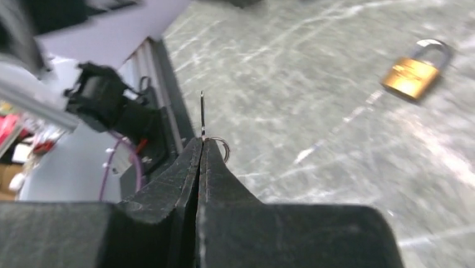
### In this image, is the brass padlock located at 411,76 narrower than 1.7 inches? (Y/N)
Y

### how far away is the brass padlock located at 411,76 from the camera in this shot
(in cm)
28.1 centimetres

